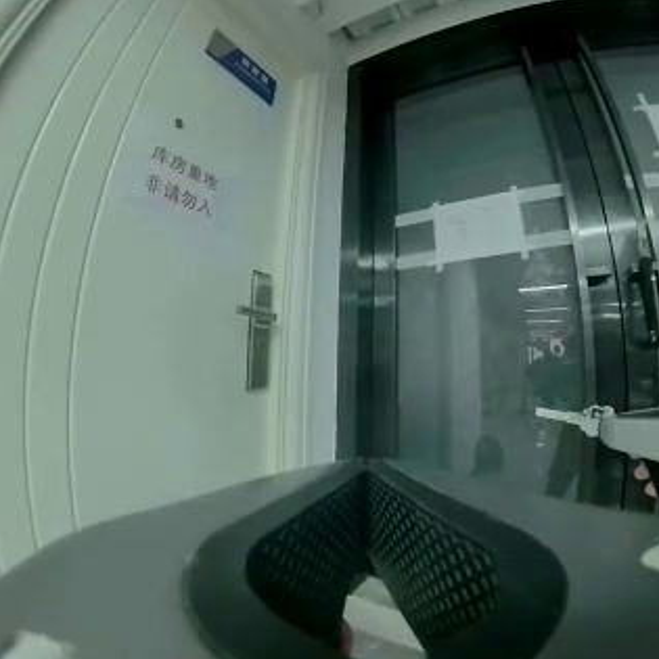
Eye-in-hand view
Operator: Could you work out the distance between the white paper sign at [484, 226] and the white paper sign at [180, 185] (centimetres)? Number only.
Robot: 94.2
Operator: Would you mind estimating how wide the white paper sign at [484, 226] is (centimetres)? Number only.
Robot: 31.1
